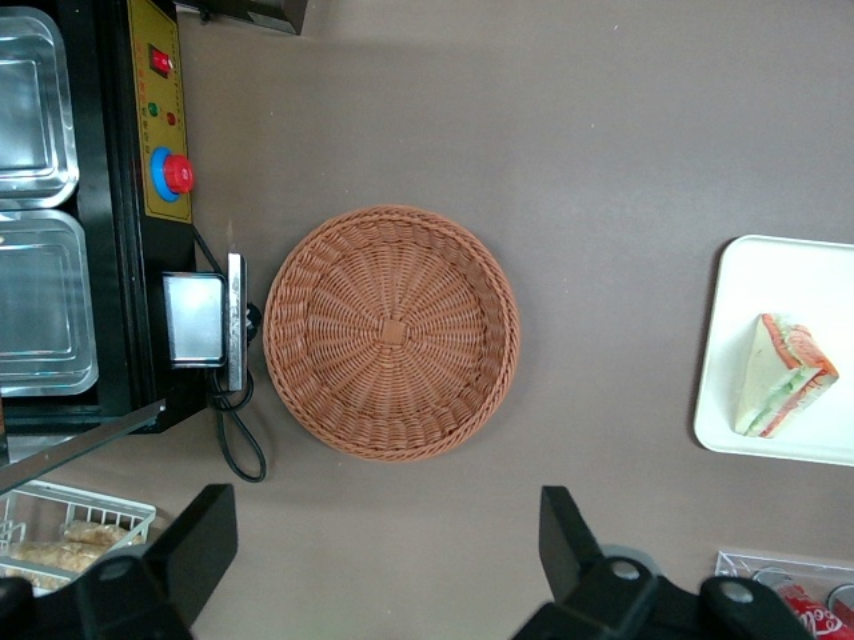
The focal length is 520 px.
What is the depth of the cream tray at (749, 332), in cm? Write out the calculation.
Physical span ≈ 26.6 cm
Edges: (771, 457), (793, 239)
Span in pixels = sqrt((793 - 771)^2 + (457 - 239)^2) = 219 px
Distance from the camera = focal length * physical span / span in pixels = 520 * 26.6 / 219 = 63.2 cm
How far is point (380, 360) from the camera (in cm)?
63.1
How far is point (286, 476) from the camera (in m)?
0.668
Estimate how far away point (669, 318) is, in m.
0.625
